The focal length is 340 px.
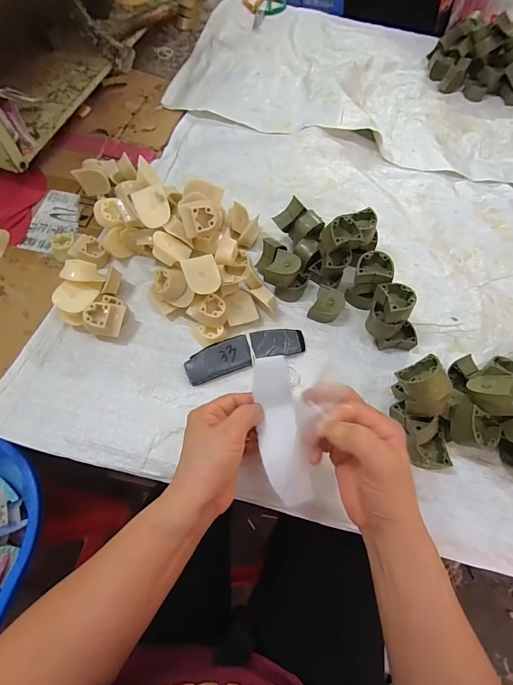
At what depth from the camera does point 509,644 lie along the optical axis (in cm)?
87.5

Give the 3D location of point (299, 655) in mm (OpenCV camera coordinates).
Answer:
(45, 332, 359)

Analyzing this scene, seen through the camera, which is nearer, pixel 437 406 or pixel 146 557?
pixel 146 557

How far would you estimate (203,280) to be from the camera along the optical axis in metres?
0.414

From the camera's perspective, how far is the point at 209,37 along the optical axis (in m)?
0.783

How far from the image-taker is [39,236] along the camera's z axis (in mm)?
508

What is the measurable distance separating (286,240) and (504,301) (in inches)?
13.35

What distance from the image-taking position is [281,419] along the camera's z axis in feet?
1.087

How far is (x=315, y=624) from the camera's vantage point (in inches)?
14.51

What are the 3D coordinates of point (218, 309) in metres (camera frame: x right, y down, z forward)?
(-0.049, -0.043, 0.435)

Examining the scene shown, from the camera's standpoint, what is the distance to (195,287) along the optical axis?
412mm

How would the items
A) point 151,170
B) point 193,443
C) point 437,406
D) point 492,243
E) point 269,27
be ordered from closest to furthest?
point 193,443
point 437,406
point 151,170
point 492,243
point 269,27

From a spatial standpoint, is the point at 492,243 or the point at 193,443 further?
the point at 492,243

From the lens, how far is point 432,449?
0.389 meters

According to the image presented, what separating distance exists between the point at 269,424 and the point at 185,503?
10.5 cm

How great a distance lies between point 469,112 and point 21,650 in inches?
41.73

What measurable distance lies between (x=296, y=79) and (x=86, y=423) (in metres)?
0.821

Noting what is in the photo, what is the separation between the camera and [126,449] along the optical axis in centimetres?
38.0

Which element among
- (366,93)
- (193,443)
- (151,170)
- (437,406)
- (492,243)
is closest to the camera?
(193,443)

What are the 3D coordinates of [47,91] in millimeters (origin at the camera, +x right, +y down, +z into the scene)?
(-356, -427, 576)

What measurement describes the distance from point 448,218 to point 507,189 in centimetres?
14.3

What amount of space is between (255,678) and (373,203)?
2.067 feet
